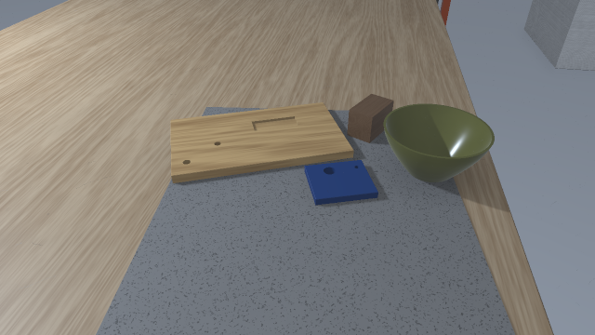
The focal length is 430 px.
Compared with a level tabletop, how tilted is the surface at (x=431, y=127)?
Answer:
Approximately 59 degrees
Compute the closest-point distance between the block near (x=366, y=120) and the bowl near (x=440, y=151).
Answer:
Approximately 29mm
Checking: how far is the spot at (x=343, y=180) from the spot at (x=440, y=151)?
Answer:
Approximately 135mm
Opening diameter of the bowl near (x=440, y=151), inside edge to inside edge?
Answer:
Approximately 113mm
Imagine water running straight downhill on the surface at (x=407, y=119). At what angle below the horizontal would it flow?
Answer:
Approximately 64 degrees
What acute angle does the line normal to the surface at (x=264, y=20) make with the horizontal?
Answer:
Approximately 90 degrees
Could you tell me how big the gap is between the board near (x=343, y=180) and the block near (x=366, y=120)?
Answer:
Approximately 51mm
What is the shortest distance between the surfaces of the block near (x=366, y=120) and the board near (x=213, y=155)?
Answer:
Approximately 10mm
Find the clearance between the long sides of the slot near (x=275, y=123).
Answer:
Approximately 25mm
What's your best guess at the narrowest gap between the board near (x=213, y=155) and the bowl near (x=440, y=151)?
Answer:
Approximately 46mm
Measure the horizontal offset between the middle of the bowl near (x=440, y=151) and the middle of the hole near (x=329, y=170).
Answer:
Approximately 119mm
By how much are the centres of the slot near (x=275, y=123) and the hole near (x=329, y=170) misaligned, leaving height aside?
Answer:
Approximately 123mm
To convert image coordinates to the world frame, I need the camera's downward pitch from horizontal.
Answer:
Approximately 36 degrees
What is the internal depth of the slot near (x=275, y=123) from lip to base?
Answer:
Approximately 3mm
